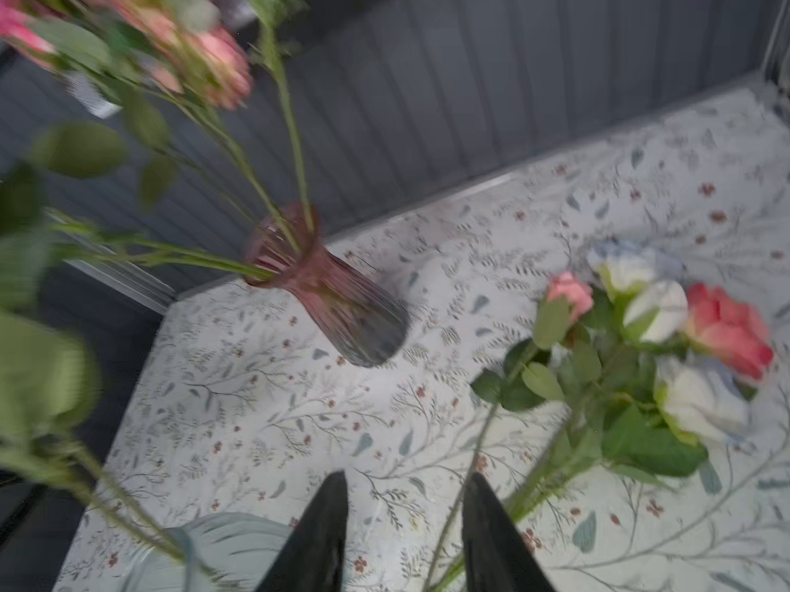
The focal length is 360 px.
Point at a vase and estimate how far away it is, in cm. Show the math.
Location: (361, 317)
Opposite edges: (261, 223), (385, 360)
Span in pixels = sqrt((385 - 261)^2 + (360 - 223)^2) = 185 px
True span: about 21.8 cm
Depth = focal length * true span / span in pixels = 360 * 21.8 / 185 = 42.4 cm
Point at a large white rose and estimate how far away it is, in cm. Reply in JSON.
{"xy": [702, 406], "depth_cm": 27.9}
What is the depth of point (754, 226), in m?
0.377
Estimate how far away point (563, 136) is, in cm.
56.9
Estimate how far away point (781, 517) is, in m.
0.270
